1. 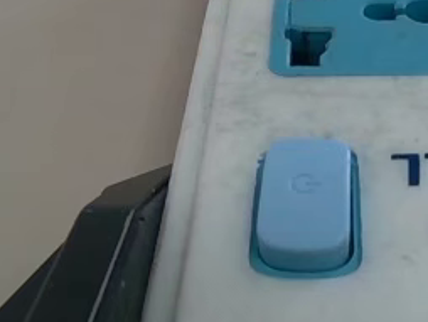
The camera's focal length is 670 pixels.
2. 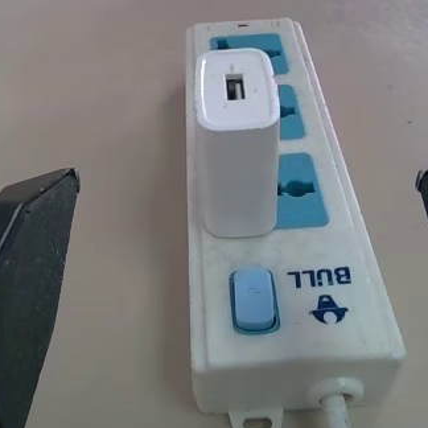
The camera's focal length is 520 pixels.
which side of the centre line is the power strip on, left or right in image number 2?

right

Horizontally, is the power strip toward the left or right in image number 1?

right

